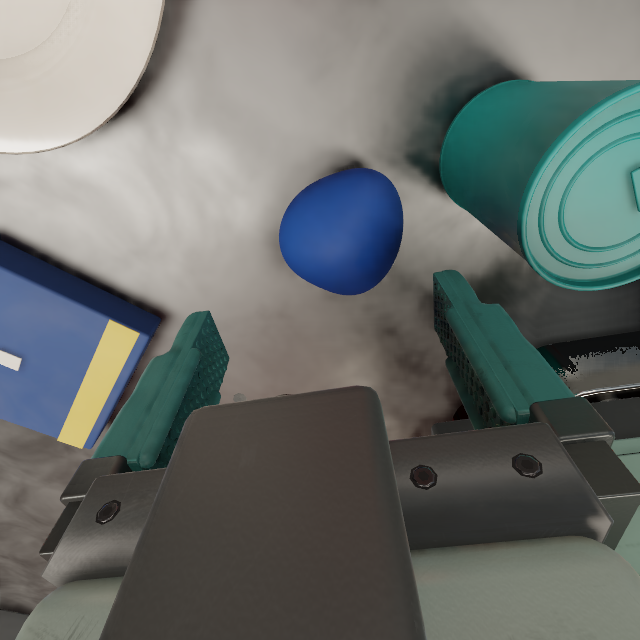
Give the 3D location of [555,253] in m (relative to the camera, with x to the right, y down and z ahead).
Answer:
(0.078, -0.022, 0.119)

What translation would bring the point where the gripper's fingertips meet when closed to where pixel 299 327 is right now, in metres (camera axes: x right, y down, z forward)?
(-0.015, 0.006, 0.082)

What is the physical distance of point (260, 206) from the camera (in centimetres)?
19.6

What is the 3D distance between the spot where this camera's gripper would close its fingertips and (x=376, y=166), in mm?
88

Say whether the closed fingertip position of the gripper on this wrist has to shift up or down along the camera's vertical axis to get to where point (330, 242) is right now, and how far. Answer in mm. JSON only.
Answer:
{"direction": "up", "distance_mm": 32}

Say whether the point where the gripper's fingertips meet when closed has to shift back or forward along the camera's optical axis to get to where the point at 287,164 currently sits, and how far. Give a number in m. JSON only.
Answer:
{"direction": "forward", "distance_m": 0.026}

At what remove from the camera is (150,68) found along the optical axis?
162 millimetres

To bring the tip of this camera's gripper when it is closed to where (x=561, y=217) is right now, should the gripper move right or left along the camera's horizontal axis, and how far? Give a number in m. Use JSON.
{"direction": "right", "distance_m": 0.074}

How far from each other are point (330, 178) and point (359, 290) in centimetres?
5.3

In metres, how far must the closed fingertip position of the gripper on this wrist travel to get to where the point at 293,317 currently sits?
0.08

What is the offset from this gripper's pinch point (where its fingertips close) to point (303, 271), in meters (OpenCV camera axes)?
(-0.009, -0.022, 0.008)

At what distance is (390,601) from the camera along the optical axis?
0.03 m

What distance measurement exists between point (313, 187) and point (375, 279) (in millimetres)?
51

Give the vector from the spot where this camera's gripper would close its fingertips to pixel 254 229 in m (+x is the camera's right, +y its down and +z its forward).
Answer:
(-0.039, -0.051, 0.045)

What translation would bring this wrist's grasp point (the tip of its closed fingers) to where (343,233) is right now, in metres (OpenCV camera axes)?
(0.008, -0.035, -0.010)

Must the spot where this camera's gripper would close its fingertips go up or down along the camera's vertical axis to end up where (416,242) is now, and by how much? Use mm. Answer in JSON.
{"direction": "up", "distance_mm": 44}

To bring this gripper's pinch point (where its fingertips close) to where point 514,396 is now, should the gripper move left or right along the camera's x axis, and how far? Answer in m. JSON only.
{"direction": "right", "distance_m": 0.046}

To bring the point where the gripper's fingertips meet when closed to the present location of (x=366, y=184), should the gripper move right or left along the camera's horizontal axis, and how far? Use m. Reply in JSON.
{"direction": "right", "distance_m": 0.018}

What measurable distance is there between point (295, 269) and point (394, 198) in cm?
5.5

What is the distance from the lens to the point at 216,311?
0.764 ft
